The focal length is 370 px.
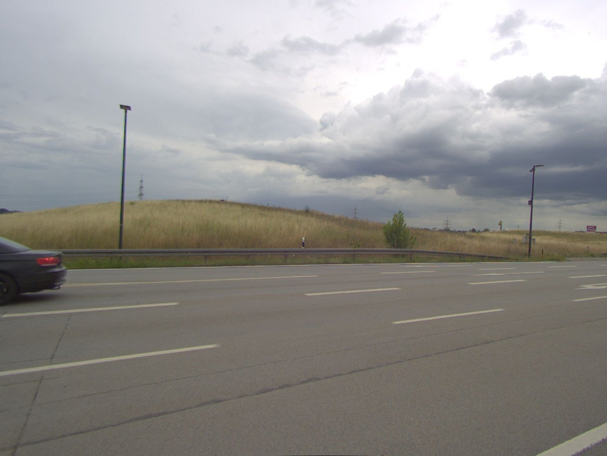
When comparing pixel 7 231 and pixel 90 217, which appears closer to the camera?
pixel 7 231

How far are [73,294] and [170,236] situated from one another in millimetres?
14123

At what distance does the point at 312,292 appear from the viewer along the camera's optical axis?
29.2 ft

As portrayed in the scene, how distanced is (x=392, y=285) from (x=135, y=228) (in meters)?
18.7

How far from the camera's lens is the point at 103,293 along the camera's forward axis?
863 cm

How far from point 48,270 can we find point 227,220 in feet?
61.3

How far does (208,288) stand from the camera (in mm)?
9596

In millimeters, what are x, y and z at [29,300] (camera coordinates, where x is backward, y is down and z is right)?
(-7803, 1377, -5459)

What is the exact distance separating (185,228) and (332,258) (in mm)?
10068

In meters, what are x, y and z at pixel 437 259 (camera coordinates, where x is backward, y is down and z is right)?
(-21.86, 1.83, 8.01)

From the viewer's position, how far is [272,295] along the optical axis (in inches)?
337

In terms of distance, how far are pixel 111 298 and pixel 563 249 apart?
135ft

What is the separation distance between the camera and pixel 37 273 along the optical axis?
7.73 m

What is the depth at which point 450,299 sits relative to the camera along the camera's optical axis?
844cm

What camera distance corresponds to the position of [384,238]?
85.7 feet

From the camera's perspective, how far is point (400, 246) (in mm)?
25005

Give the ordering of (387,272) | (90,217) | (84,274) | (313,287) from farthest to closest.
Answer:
1. (90,217)
2. (387,272)
3. (84,274)
4. (313,287)

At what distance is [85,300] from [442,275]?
10802 millimetres

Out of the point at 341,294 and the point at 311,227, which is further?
the point at 311,227

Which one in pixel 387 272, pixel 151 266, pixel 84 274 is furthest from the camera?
pixel 151 266

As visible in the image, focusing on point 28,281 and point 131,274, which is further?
point 131,274

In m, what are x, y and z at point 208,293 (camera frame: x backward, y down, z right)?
(-8.60, 1.44, -2.13)

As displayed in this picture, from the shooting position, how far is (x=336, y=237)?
88.8 ft
